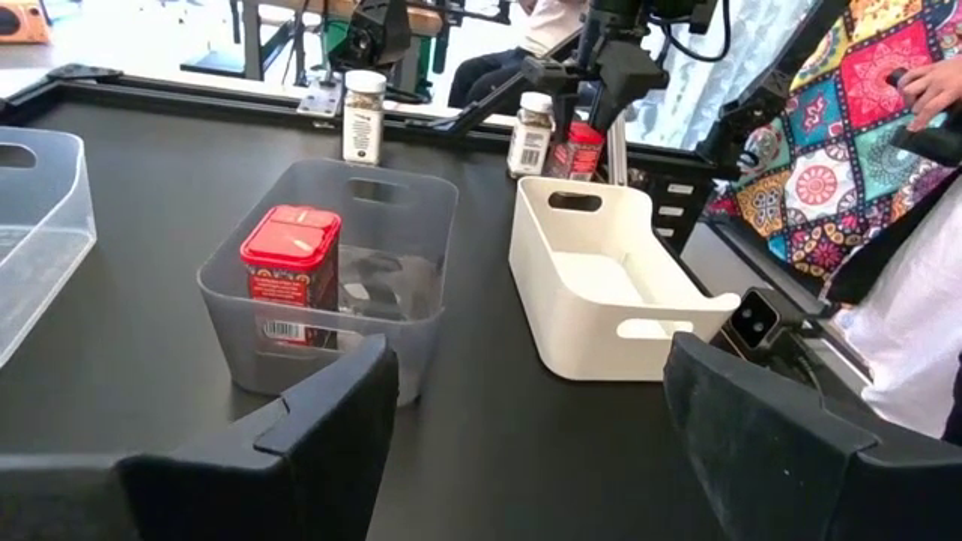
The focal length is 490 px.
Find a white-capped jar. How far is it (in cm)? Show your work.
Pixel: (366, 83)
Endpoints: (345, 117), (382, 118)
Span in pixels = √((382 − 345)² + (118 − 117)²) = 37 px
Real span ≈ 4.4 cm
Depth = focal length × real span ÷ span in pixels = 490 × 4.4 ÷ 37 = 58.3 cm
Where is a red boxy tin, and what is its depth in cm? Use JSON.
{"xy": [289, 248], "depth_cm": 28.8}
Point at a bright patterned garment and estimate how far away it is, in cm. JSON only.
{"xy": [833, 182], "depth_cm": 213.9}
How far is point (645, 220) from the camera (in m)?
0.482
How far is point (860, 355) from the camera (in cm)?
202.5
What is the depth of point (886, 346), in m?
1.924
